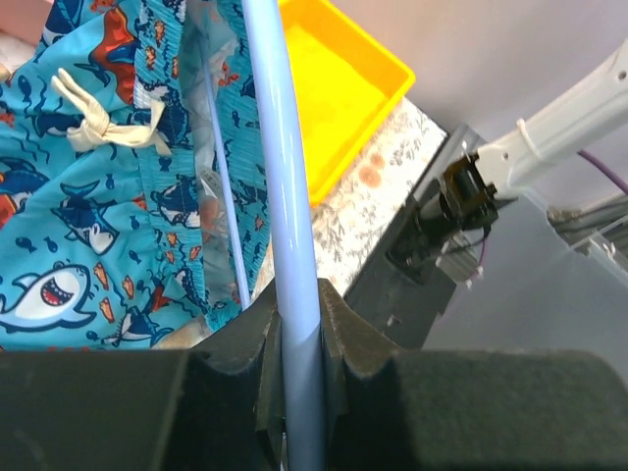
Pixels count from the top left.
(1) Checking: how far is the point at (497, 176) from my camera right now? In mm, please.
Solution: Around 432 millimeters
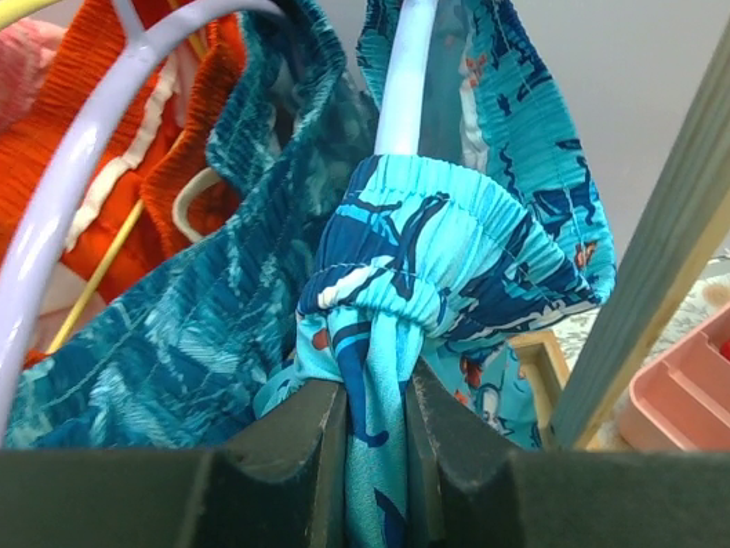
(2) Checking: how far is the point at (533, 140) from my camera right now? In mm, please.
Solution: Around 200 millimeters
